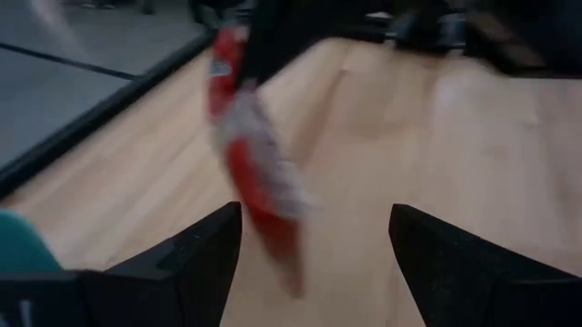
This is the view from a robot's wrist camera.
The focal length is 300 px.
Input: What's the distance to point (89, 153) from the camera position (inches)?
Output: 13.6 in.
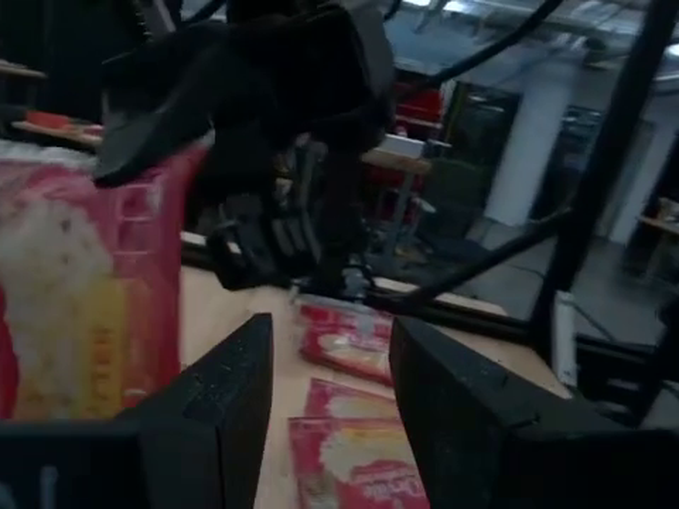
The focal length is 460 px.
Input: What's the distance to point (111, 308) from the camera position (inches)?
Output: 5.7 in.
